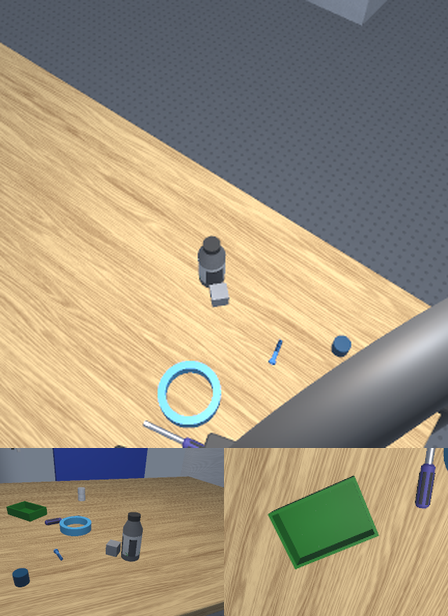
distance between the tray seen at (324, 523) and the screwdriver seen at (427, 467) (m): 0.149
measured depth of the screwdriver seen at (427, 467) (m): 0.291
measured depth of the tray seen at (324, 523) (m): 0.329
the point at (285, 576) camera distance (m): 0.355
